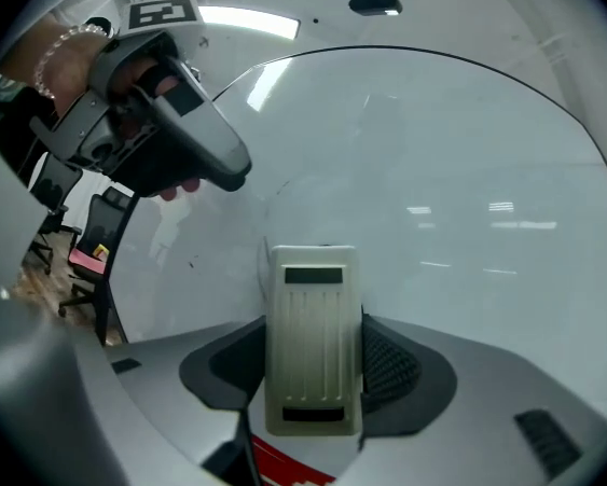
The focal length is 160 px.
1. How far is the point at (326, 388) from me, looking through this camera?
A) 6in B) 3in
B
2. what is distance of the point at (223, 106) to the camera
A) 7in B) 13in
B
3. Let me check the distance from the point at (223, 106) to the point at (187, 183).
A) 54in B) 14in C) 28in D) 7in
B
